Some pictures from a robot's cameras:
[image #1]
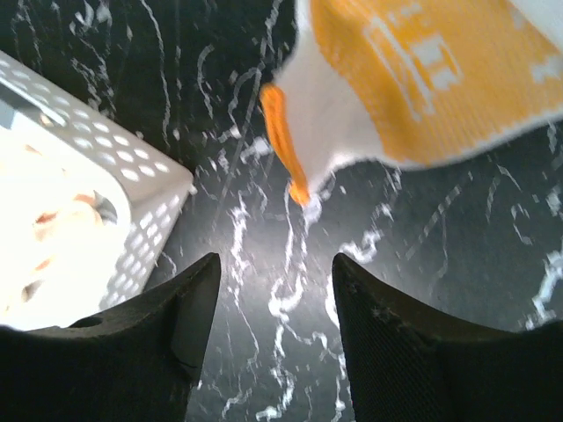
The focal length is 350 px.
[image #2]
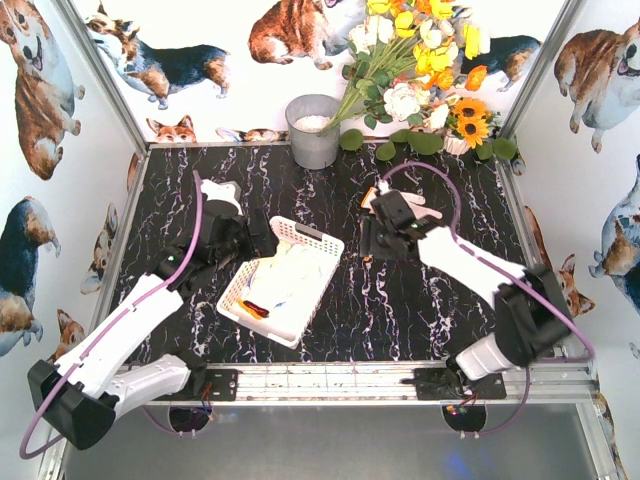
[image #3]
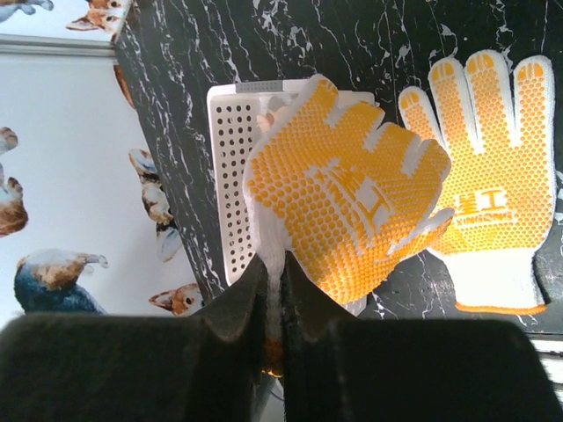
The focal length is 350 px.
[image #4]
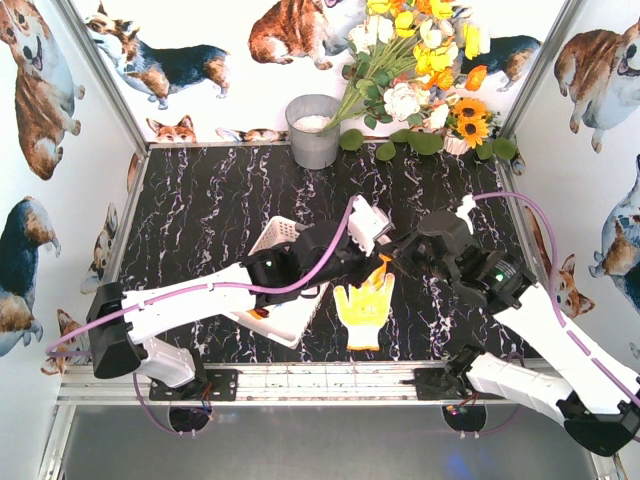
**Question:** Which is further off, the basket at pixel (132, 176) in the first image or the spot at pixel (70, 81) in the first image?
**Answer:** spot at pixel (70, 81) in the first image

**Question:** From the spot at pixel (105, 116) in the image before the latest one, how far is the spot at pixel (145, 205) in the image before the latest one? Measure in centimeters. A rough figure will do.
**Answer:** 24

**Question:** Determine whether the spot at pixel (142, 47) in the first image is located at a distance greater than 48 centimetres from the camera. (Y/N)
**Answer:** N

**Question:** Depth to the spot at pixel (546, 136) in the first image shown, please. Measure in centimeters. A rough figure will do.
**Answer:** 18

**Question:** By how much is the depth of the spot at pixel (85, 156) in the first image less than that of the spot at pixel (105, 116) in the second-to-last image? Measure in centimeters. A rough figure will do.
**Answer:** 70

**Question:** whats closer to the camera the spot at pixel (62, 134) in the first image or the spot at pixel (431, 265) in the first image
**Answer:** spot at pixel (62, 134) in the first image

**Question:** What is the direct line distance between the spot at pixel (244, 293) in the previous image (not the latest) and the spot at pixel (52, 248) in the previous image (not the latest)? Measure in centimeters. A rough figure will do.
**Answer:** 78

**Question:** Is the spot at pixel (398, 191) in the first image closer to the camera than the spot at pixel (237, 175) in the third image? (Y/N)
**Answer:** Y

